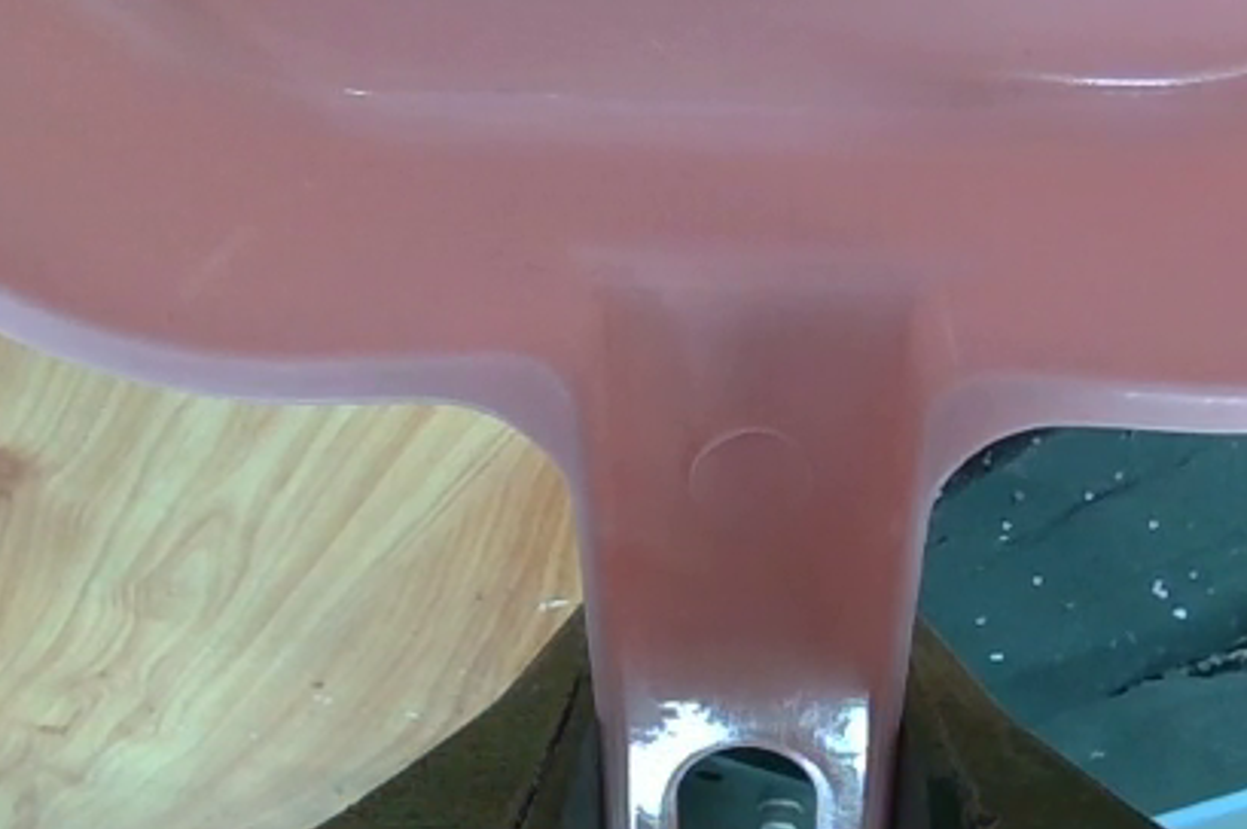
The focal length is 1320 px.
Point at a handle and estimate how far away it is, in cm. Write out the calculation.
Pixel: (754, 498)
Edge pixels: (594, 670), (899, 677)
Span in pixels = sqrt((899 - 594)^2 + (677 - 670)^2) = 305 px
Physical span: about 2.5 cm
Depth = focal length * physical span / span in pixels = 1320 * 2.5 / 305 = 10.8 cm
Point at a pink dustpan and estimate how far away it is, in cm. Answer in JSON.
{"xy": [791, 102], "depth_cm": 11.8}
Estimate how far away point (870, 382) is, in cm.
10.1
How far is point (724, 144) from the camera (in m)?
0.116
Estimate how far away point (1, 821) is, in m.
0.390
